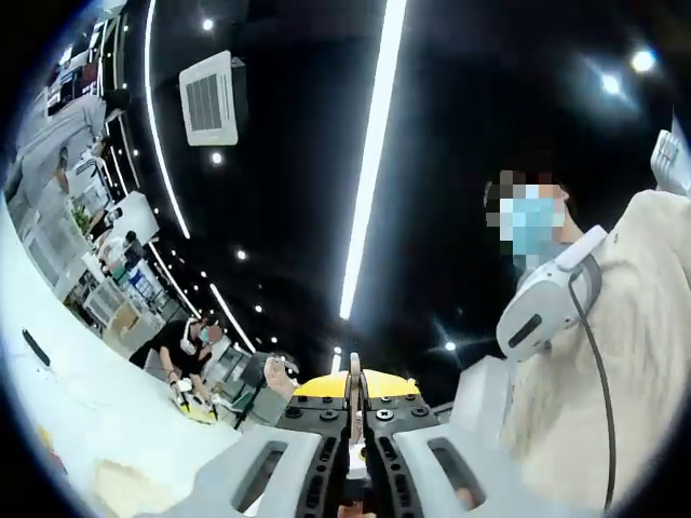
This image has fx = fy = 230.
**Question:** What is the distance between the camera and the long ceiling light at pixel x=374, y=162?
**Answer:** 1429 mm

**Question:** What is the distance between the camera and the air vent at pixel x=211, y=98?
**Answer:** 1374 mm

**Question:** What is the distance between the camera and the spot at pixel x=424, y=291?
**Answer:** 2535 mm

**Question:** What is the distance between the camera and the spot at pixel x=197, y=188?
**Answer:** 2760 mm

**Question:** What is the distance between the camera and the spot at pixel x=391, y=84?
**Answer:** 1010 mm

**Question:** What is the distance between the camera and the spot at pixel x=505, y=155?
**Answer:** 1308 mm

